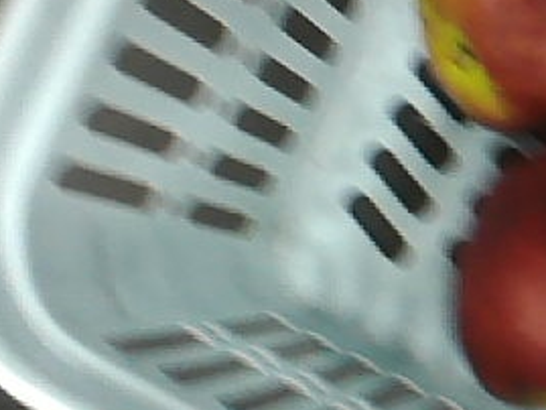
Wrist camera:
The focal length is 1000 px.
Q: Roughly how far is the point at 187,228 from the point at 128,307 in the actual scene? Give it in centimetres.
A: 6.6
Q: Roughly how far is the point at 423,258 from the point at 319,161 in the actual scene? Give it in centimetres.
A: 4.8
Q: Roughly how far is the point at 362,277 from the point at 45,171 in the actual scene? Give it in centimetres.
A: 13.5
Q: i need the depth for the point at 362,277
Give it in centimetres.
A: 33.3
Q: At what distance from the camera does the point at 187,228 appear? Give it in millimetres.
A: 319
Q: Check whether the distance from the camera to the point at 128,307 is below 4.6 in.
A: No
